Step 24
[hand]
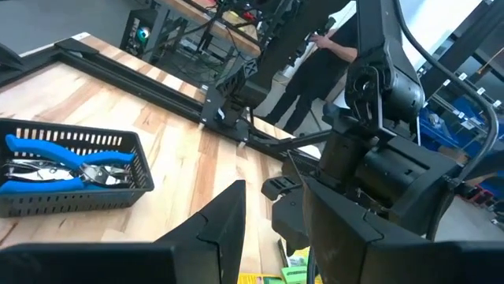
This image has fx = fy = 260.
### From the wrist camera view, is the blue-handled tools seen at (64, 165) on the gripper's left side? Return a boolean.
true

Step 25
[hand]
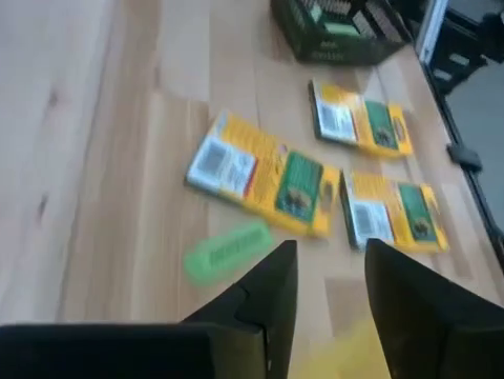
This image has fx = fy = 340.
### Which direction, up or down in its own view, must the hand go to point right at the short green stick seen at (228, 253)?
down

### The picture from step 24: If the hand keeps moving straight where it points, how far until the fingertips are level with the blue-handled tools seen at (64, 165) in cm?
18.4 centimetres

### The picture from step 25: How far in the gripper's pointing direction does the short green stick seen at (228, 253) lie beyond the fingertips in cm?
10.6 centimetres

